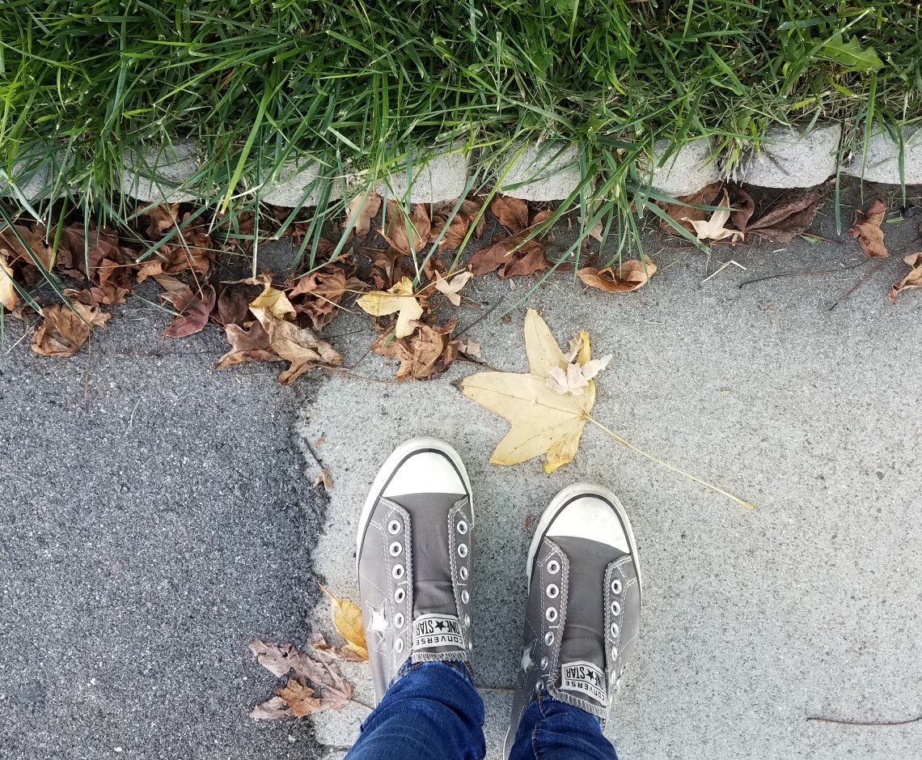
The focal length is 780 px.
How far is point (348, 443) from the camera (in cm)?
68.2
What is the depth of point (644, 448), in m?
0.678
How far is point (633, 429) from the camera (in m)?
0.677
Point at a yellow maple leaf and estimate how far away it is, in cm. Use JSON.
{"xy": [550, 403], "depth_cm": 66.9}
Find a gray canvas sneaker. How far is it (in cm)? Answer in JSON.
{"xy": [416, 560], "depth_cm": 69.8}
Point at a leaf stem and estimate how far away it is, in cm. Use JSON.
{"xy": [670, 466], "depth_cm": 67.7}
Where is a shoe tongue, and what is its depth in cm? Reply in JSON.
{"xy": [585, 619], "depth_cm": 70.1}
